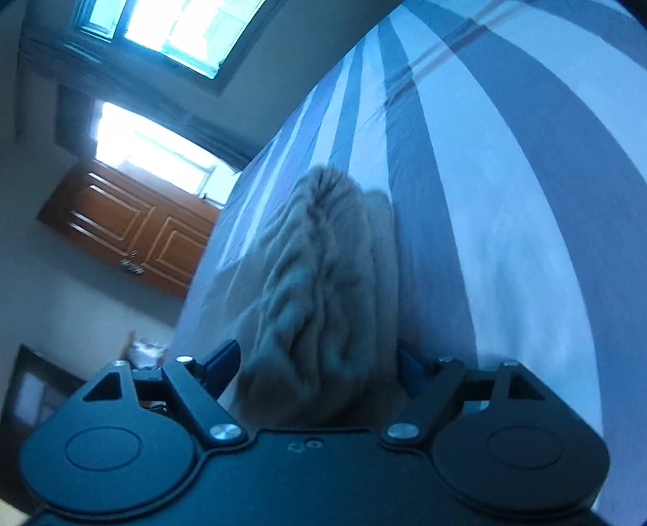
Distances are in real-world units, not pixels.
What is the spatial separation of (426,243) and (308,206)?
67 millimetres

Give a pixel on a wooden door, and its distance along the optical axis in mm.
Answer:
(132, 230), 2165 mm

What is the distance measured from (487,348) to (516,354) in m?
0.013

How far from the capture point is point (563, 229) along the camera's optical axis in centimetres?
8.4

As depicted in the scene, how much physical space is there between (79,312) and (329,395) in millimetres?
2463

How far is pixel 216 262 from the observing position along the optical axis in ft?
2.200

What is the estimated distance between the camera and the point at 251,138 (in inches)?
72.22

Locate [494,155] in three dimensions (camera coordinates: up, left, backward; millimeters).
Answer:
(64, -97, -128)

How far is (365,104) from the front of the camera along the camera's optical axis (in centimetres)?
33.3

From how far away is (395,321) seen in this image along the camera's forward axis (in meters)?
0.130

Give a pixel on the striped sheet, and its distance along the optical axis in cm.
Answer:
(506,242), 10.7 cm

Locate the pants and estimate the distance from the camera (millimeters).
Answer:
(320, 291), 137 millimeters

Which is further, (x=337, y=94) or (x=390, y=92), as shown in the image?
(x=337, y=94)

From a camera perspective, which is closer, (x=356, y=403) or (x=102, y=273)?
(x=356, y=403)

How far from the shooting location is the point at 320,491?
0.136 feet

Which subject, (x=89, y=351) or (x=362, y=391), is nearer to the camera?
(x=362, y=391)

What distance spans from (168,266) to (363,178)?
237.8cm

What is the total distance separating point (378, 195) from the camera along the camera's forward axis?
0.196 metres

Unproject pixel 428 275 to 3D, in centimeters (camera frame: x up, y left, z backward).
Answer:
(0.0, -5.7, -13.9)

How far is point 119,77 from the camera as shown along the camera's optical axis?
135.9 centimetres
